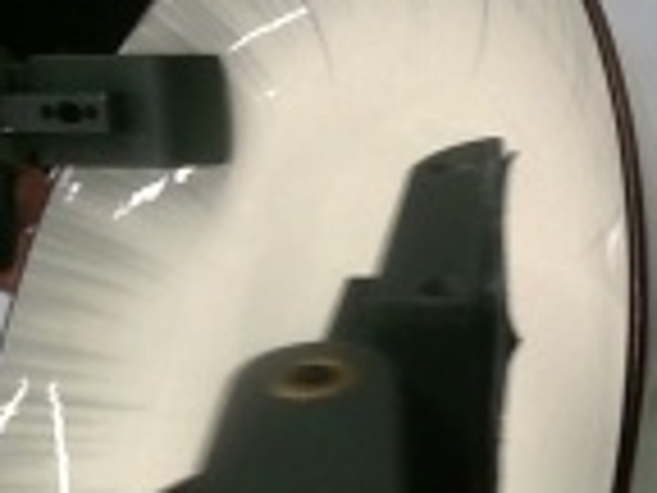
Q: Let me know the depth of the point at (11, 184). In centimeters, please. Digits only.
A: 26.2
Q: What distance separates the point at (116, 221) from the camera? In centimeters, please. Digits only.
A: 25.8
Q: The point at (467, 321) and the point at (102, 212): distance? In centimeters, please. Digits only.
A: 19.2
Q: Which one is more distant from the lens: the point at (198, 148) or the point at (467, 321)?
A: point at (198, 148)
Q: Is the gap between the camera and the point at (262, 403) smaller than 4 cm?
A: no
